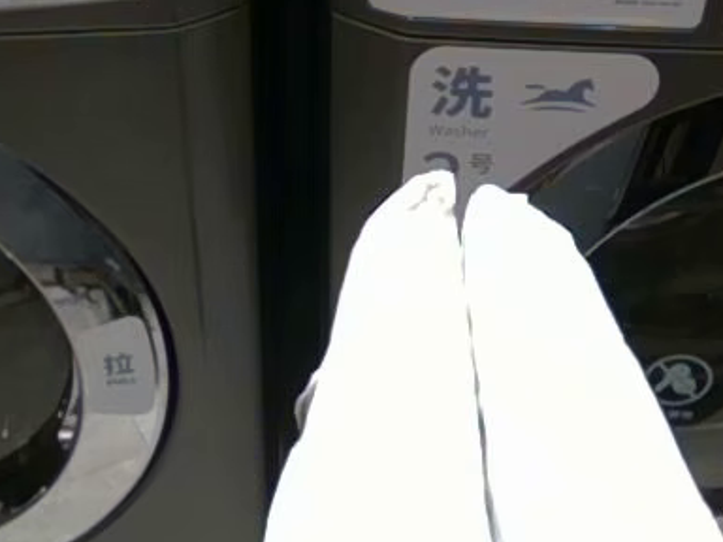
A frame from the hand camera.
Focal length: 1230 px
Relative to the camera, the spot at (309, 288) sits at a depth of 36.8 inches.
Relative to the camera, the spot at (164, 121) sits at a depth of 30.6 inches.
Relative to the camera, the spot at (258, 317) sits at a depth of 36.7 inches.
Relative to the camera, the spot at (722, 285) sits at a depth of 34.9 inches.
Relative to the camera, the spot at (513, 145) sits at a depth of 30.6 inches.
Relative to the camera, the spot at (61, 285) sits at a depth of 33.9 inches.
